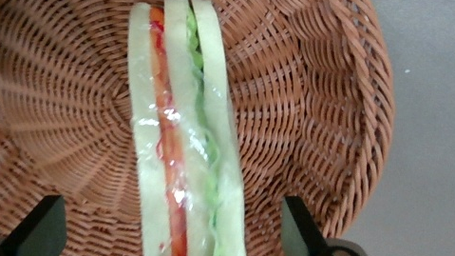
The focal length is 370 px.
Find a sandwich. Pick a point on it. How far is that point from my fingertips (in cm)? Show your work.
Where the fingertips would meet: at (176, 201), depth ≈ 16.3 cm
Sandwich: at (183, 126), depth ≈ 17.5 cm
Forward = object depth - fingertip depth = 17.5 - 16.3 = 1.2 cm
Right of the fingertips ≈ 0.3 cm
Down from the fingertips ≈ -3.2 cm
Straight-line distance = sqrt(forward^2 + right^2 + down^2) = sqrt(1.2^2 + 0.3^2 + (-3.2)^2) = 3.4 cm
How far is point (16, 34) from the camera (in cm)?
24.0
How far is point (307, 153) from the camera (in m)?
0.247
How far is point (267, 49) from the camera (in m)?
0.229
